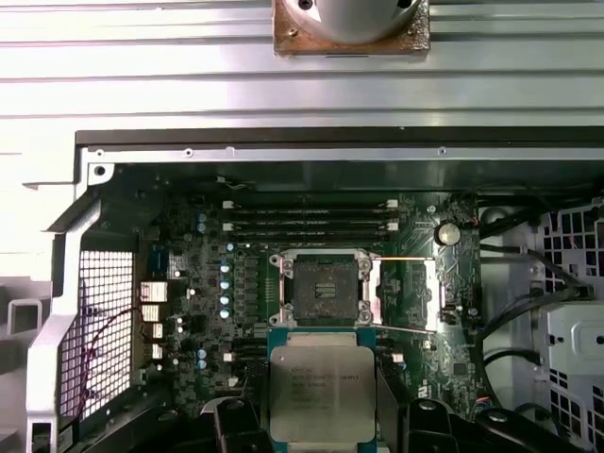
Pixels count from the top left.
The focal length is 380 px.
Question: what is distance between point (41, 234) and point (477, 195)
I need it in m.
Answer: 0.344

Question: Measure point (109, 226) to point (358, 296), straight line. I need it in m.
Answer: 0.210

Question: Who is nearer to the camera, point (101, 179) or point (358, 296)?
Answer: point (101, 179)

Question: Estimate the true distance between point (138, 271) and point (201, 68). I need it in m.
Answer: 0.213

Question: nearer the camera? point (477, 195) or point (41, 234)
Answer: point (41, 234)

